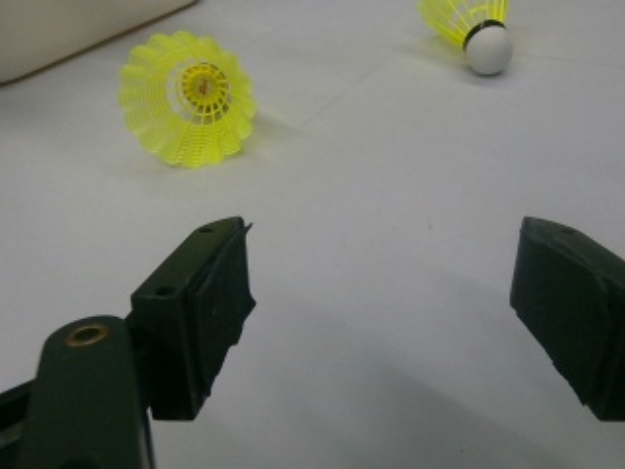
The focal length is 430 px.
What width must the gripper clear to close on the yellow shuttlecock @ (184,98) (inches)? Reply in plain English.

The width of the yellow shuttlecock @ (184,98) is 2.5 inches.

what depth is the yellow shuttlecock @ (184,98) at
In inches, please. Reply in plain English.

The distance from the camera to the yellow shuttlecock @ (184,98) is 9.6 inches.

